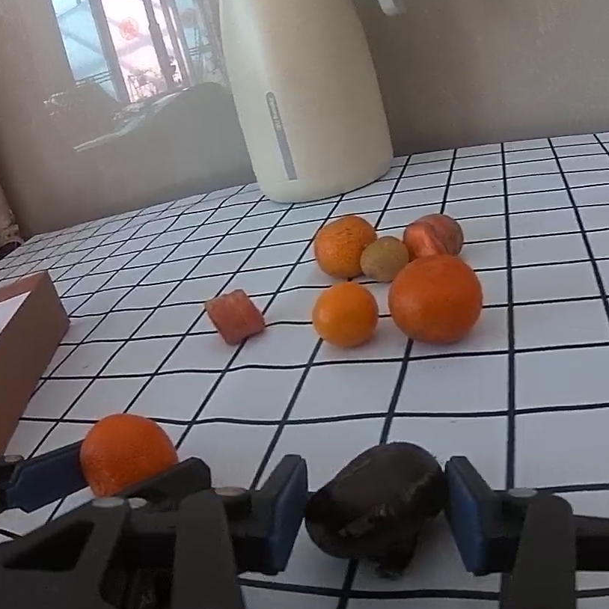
Can you tell how far the dark brown fruit is from the camera?
A) 12.2 centimetres
B) 6.3 centimetres
A
To pick up the dark brown fruit, how wide is it across?
A) 2.5 centimetres
B) 1.4 centimetres
A
